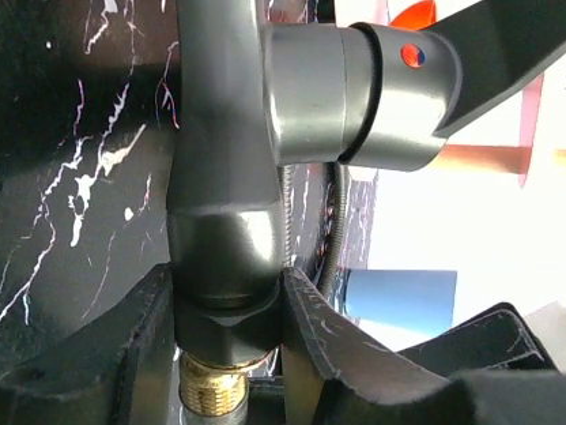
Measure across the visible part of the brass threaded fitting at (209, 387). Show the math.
Actual size: about 2.0 cm
Endpoints: (179, 382), (245, 393)
Size in pixels = sqrt((245 - 179)^2 + (393 - 382)^2) = 67 px
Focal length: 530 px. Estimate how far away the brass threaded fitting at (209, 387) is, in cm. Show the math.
Depth = focal length * actual size / size in pixels = 530 * 2.0 / 67 = 15.8 cm
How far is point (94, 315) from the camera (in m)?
0.206
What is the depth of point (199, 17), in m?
0.130
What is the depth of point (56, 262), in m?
0.184
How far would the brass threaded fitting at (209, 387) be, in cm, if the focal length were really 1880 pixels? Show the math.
Depth = focal length * actual size / size in pixels = 1880 * 2.0 / 67 = 56.1 cm
